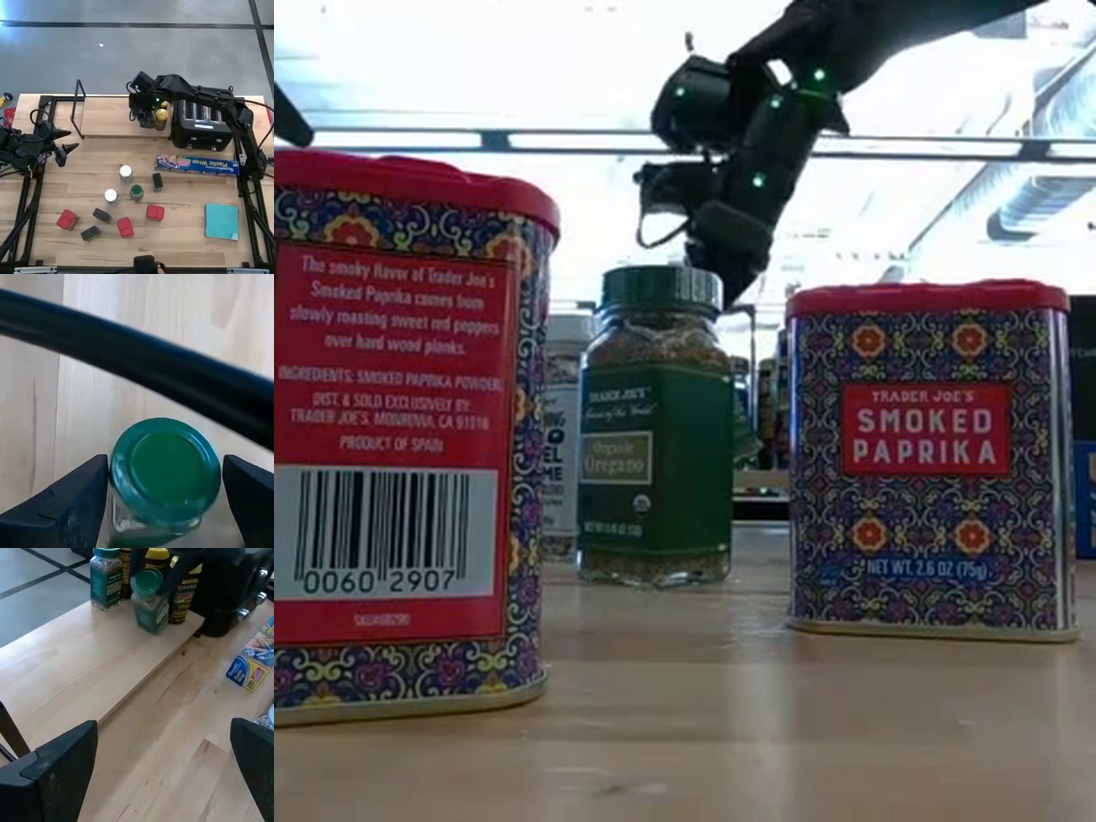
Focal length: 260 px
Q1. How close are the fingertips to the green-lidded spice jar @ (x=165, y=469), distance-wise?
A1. 0.7 cm

